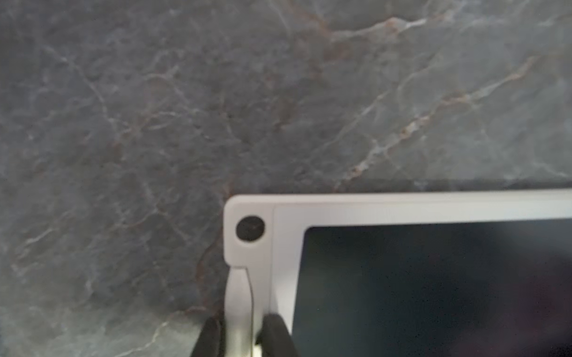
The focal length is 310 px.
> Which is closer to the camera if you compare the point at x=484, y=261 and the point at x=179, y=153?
the point at x=179, y=153
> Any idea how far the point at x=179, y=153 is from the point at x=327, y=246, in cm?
4.7 cm
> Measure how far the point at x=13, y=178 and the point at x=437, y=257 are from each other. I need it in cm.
11.6 cm
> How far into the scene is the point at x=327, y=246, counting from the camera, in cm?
9.1 cm
